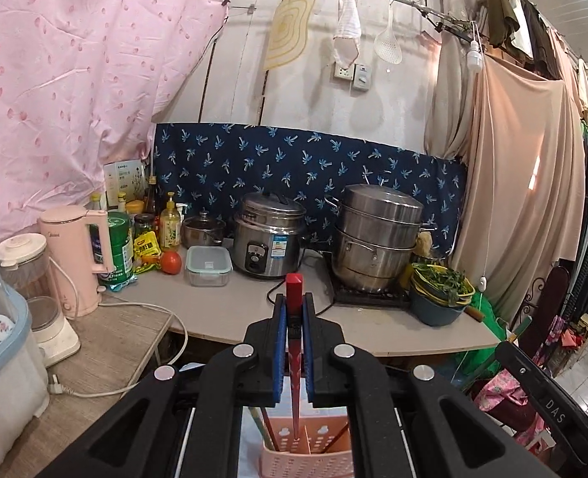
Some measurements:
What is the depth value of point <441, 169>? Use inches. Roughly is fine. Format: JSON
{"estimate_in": 40}

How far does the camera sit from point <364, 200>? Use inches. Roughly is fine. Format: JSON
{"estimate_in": 29}

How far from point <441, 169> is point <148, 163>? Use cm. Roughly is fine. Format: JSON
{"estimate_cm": 135}

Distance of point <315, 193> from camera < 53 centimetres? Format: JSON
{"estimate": false}

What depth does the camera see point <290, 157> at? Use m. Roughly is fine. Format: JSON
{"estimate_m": 1.01}

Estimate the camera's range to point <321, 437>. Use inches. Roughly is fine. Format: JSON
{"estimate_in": 13}

